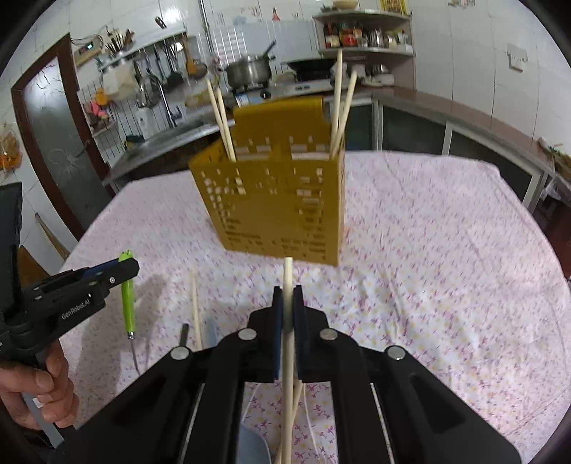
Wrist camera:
Where along the depth axis is the grey flat utensil at x=211, y=332, counting from the camera? Use mm. No need to be exact. Don't use digits. two hundred six millimetres
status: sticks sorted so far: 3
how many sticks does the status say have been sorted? the status says 3 sticks have been sorted so far.
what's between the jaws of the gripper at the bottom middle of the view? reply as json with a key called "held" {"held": "long pale wooden stick"}
need distance the spot at x=184, y=334 to the spot at x=282, y=211
Use mm. No need to be exact. Don't use digits. one hundred seventy-two millimetres
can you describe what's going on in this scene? it's a kitchen with a marble-patterned table, and a mustard-yellow slotted container stands on it with a few pale sticks poking out. a gripper at the bottom has a long pale stick between its jaws, while another black gripper on the left holds something with a bright green handle. there's a counter behind with pots and utensils hanging on the wall.
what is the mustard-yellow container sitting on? the marble-patterned table
